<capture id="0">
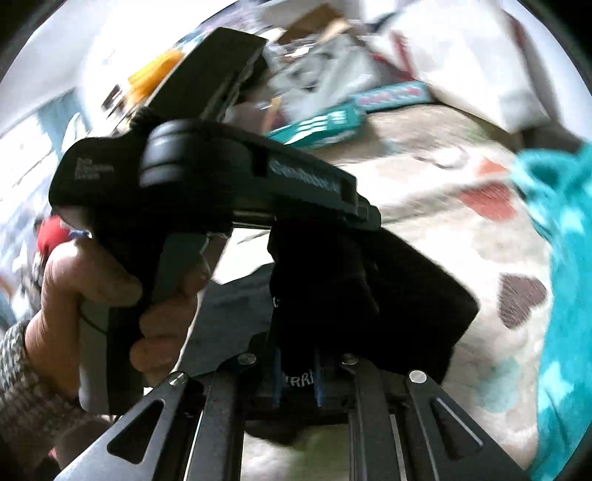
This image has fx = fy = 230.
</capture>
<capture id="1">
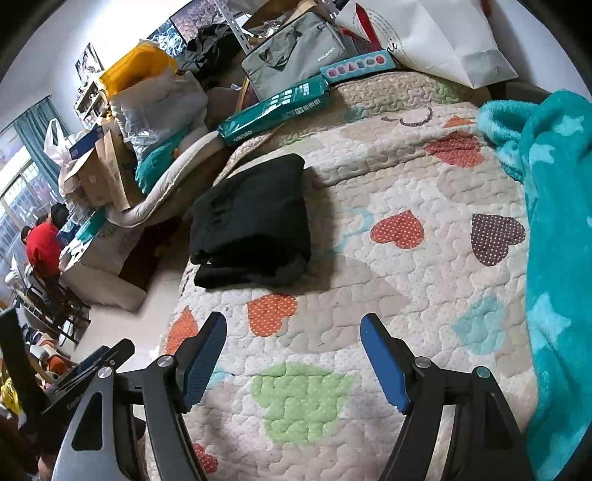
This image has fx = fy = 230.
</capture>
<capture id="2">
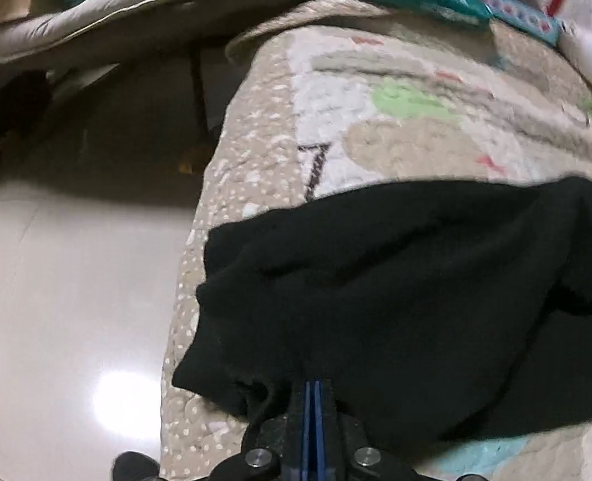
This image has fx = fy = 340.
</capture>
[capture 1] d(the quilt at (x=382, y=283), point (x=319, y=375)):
4 inches.
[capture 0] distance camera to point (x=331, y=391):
3 inches.
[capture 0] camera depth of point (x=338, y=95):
23 inches.
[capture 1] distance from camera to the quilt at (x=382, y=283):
8 inches.
